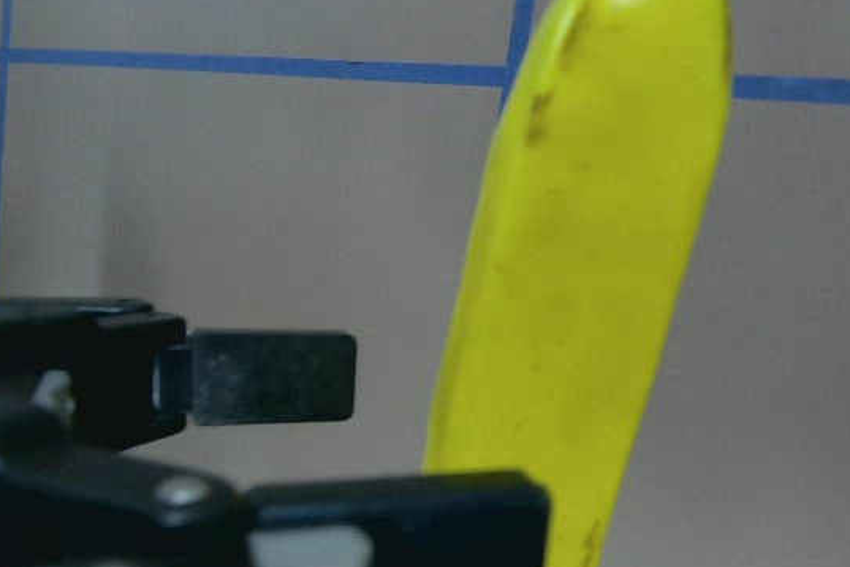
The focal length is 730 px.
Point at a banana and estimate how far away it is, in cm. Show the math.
Pixel: (607, 144)
Endpoints: (448, 344), (646, 395)
Size in the image = √((646 - 448)² + (395 - 344)²) = 204 px
Real size ≈ 3.2 cm
Distance from the camera = focal length · real size / size in the image = 730 · 3.2 / 204 = 11.5 cm
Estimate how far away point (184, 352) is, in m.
0.165
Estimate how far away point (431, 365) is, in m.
0.402
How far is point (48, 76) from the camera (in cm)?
51.9
